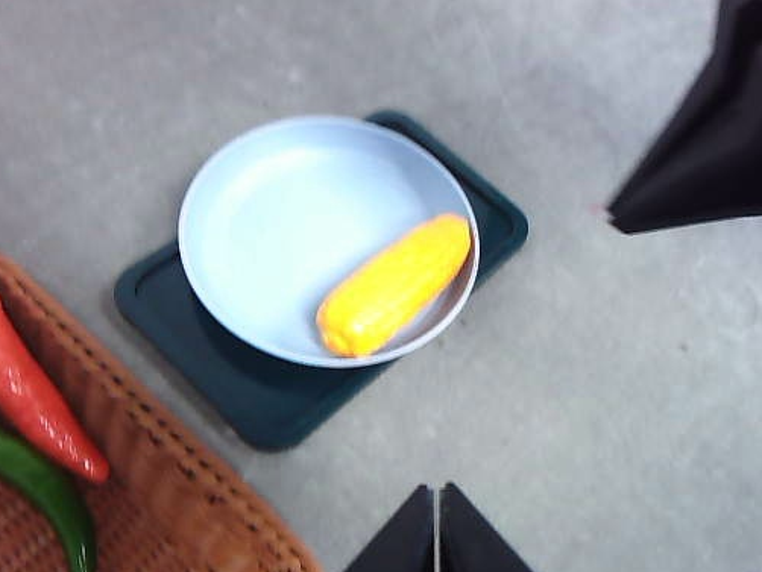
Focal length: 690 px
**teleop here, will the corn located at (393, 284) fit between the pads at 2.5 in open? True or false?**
true

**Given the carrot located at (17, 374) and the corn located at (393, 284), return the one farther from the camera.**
corn

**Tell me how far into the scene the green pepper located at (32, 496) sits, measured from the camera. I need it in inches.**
14

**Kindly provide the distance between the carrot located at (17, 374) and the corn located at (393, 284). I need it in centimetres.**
22

